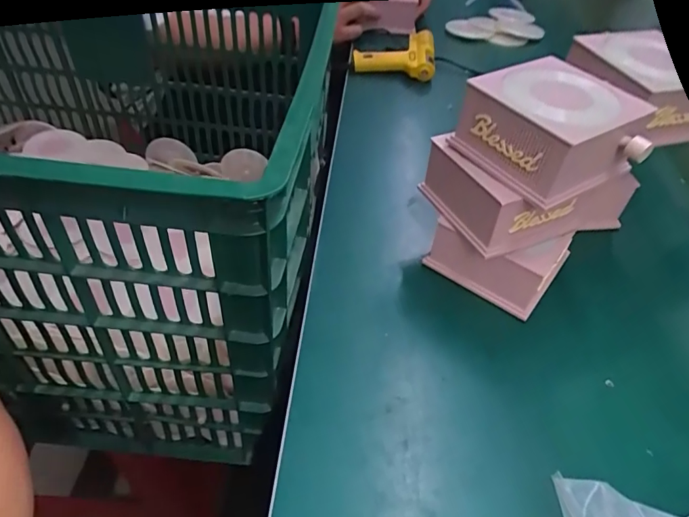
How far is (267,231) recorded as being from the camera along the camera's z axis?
315 mm

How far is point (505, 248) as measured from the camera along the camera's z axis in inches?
15.35

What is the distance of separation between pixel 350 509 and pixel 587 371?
224mm

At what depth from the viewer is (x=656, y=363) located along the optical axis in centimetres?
40.4

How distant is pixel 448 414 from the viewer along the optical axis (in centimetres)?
37.1

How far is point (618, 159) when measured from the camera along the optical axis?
14.58 inches

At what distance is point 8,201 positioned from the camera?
30.6 cm

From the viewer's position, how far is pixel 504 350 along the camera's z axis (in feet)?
1.341

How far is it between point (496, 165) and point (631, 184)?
196mm

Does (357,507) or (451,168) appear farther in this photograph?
(451,168)

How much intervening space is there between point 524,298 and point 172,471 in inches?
26.53

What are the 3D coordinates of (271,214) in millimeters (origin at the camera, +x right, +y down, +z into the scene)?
(-47, -28, 304)

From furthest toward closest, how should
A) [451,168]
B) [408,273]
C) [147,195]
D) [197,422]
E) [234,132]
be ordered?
[234,132] > [197,422] > [408,273] > [451,168] > [147,195]

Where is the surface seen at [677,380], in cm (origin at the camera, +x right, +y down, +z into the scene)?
(27.8, 10.2, 39.6)

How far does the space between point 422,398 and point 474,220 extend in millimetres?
151

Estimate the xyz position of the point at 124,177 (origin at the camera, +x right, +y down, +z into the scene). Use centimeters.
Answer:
(-13.0, -4.8, 28.0)

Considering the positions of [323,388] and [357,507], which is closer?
[357,507]

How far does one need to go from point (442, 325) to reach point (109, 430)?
1.368 feet

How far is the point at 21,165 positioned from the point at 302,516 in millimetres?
278

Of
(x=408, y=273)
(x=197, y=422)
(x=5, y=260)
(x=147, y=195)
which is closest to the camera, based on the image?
(x=147, y=195)

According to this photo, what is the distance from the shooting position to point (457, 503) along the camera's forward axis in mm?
320

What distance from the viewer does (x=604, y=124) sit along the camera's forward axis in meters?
0.325

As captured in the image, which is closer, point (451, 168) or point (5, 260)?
point (5, 260)
